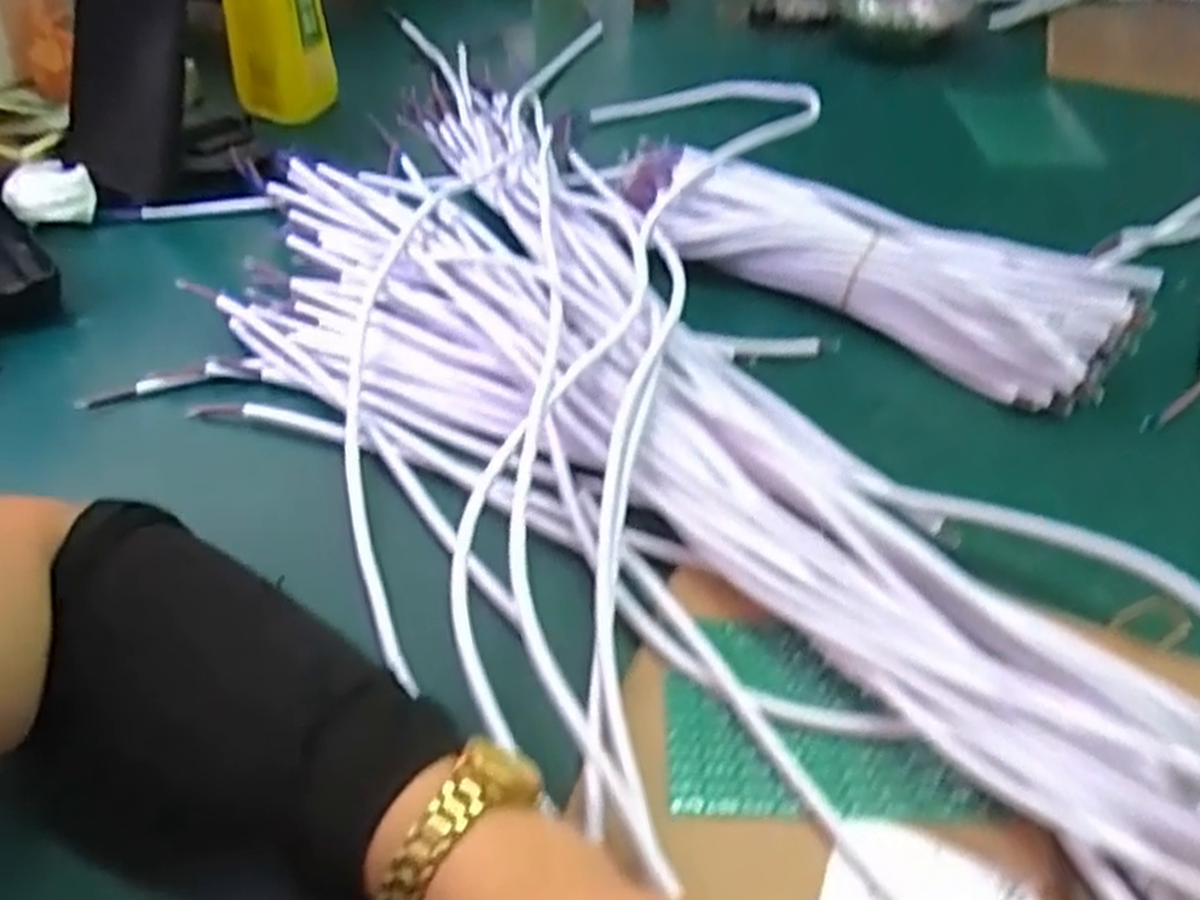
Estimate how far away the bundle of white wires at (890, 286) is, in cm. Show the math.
Opposite edges: (621, 188), (1146, 326)
Physical size ≈ 31.2 cm
Size in pixels = √((1146 - 621)² + (326 - 188)²) = 543 px
Focal length ≈ 970 px
Distance from the camera = focal length · physical size / size in pixels = 970 · 31.2 / 543 = 55.7 cm
